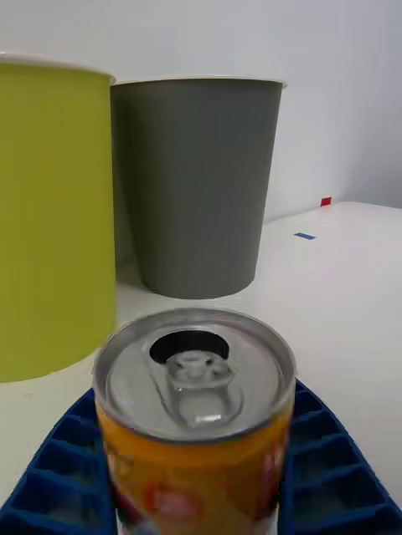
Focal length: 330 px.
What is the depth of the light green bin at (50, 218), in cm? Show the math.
Actual size ≈ 22.9 cm
Edges: (57, 64), (57, 370)
Apparent size = 370 - 64 = 306 px
Depth = focal length × actual size / apparent size = 330 × 22.9 / 306 = 24.7 cm
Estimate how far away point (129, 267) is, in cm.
48.3
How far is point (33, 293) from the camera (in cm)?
24.3
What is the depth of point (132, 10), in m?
0.401
